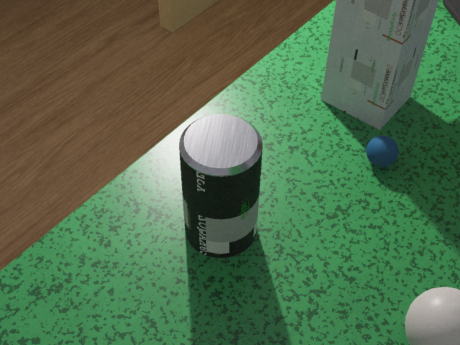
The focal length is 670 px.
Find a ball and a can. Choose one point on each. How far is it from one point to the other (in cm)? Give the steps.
Ball: pixel (382, 151), depth ≈ 64.8 cm
Can: pixel (221, 184), depth ≈ 51.5 cm
Difference across the image ≈ 15.7 cm
Depth difference = 64.8 − 51.5 = 13.3 cm
Straight-line distance = √(difference across the image² + depth difference²) = √(15.7² + 13.3²) = 20.6 cm
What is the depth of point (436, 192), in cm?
65.0
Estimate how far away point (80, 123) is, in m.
1.859
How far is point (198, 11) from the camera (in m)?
2.165
